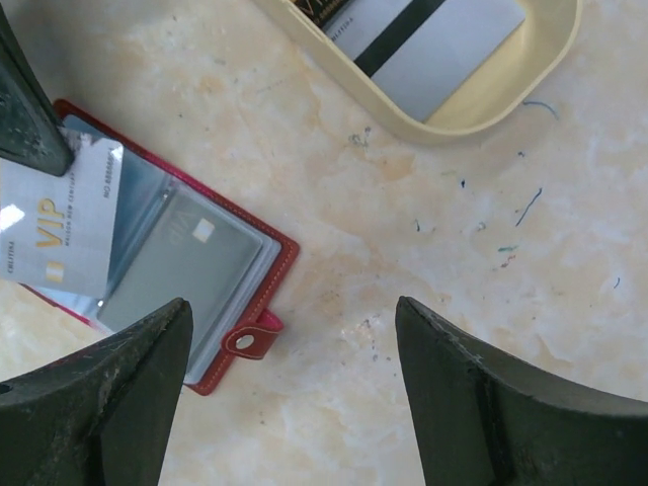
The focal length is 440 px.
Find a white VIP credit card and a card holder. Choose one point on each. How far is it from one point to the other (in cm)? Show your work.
White VIP credit card: pixel (59, 210), depth ~ 21.0 cm
Card holder: pixel (163, 187), depth ~ 23.5 cm
Gap in the image plane ~ 4.5 cm
Depth gap = 23.5 - 21.0 = 2.5 cm
Total distance = sqrt(gap in the image plane**2 + depth gap**2) = sqrt(4.5**2 + 2.5**2) = 5.1 cm
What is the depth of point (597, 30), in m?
0.23
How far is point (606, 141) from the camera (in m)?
0.24
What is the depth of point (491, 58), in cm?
23.5
